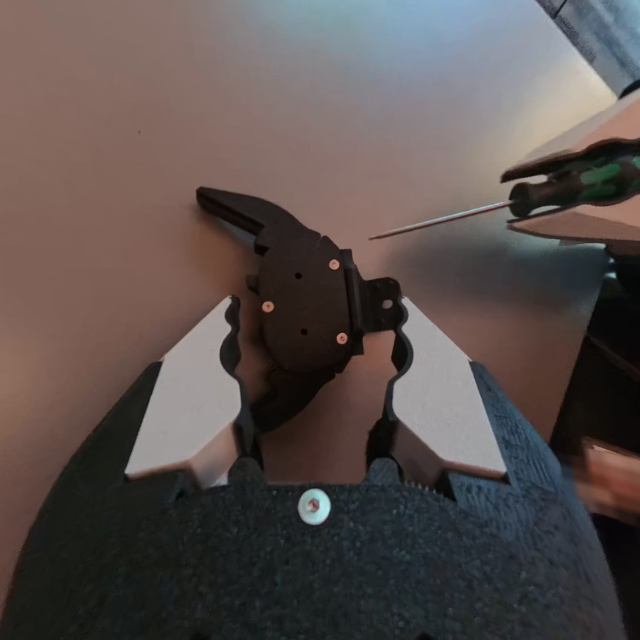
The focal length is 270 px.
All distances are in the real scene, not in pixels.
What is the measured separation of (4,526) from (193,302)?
126 millimetres

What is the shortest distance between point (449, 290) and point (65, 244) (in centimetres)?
24.1

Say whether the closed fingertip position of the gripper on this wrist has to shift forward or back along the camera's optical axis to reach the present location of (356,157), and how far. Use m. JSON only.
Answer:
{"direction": "forward", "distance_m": 0.044}

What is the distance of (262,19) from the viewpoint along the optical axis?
7.37 inches

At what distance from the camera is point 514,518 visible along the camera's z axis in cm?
5.2

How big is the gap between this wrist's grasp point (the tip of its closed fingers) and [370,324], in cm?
3.4

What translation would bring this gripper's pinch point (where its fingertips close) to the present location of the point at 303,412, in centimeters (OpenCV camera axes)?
(-1.0, 7.1, 1.0)

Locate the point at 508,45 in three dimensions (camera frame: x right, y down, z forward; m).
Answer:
(0.185, -0.270, 0.264)

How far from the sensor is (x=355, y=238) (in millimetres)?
188

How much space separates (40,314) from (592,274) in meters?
0.420

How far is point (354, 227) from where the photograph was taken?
0.621ft

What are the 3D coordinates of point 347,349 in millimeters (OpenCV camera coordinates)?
(15, 15, 142)

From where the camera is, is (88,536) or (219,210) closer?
(88,536)

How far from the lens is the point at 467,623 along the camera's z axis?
0.038 m

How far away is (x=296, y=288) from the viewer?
0.466 feet

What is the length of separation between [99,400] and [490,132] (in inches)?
13.92

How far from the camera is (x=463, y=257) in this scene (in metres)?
0.214

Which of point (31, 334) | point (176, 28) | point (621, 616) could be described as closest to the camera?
point (31, 334)

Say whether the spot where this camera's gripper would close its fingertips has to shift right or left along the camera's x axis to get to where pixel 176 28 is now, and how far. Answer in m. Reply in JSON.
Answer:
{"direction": "left", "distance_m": 0.090}

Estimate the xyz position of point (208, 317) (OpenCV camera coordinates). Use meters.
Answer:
(-0.046, -0.001, 0.111)

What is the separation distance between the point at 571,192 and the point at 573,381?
0.187 meters

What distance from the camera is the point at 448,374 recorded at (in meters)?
0.084

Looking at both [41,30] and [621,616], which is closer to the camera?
[41,30]

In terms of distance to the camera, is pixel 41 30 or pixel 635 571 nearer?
pixel 41 30

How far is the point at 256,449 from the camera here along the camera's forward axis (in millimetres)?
151

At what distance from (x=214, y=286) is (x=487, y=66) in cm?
32.2

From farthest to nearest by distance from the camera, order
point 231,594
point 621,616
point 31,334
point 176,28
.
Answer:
point 621,616, point 176,28, point 31,334, point 231,594
